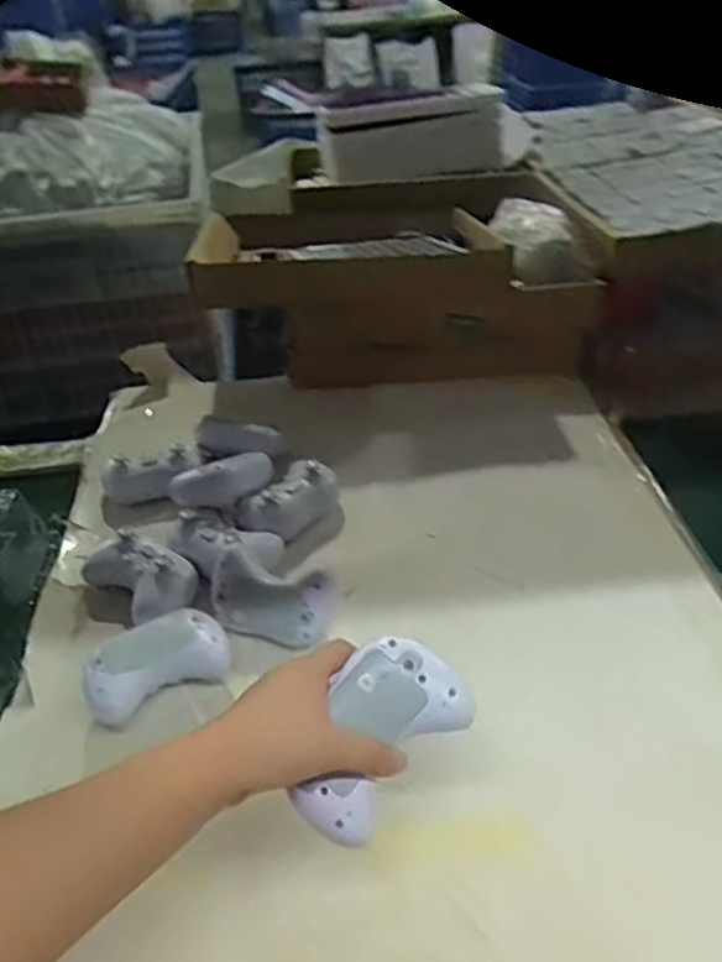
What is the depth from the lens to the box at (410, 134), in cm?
131.3
